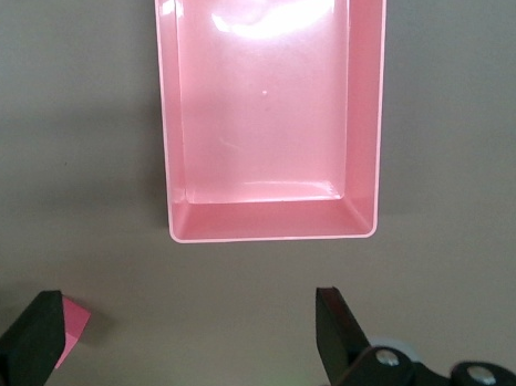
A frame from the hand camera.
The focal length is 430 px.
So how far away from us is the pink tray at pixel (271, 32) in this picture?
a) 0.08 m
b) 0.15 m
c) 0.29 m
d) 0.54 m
d) 0.54 m

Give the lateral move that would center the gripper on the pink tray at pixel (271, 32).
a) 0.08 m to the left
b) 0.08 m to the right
b) 0.08 m to the right

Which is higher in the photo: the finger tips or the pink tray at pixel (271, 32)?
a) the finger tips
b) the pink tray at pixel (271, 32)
b) the pink tray at pixel (271, 32)

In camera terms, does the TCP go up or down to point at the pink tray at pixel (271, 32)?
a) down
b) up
b) up

